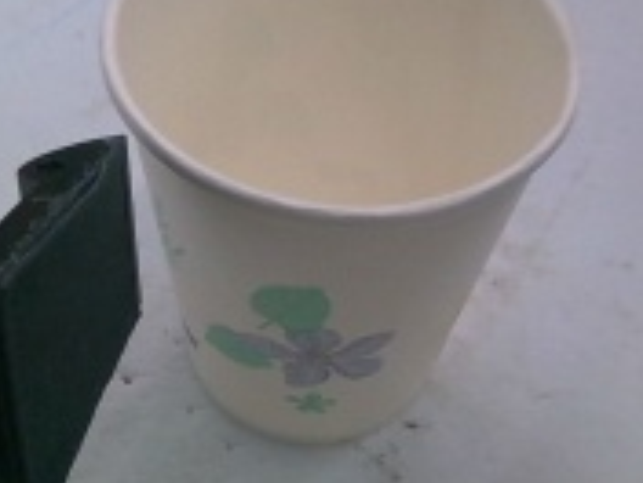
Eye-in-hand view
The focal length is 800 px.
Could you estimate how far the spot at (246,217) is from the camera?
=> 3.4 in.
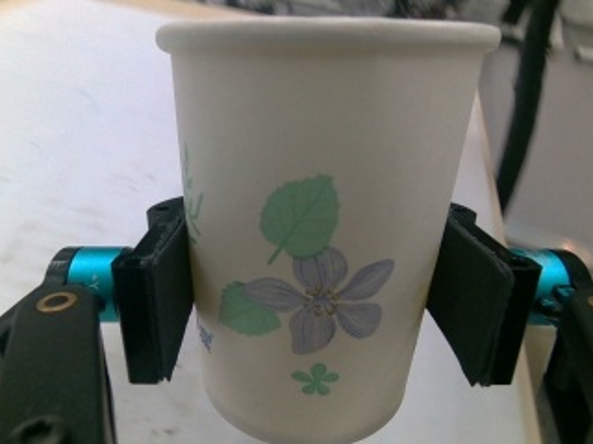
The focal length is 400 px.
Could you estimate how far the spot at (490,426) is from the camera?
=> 7.1 in.
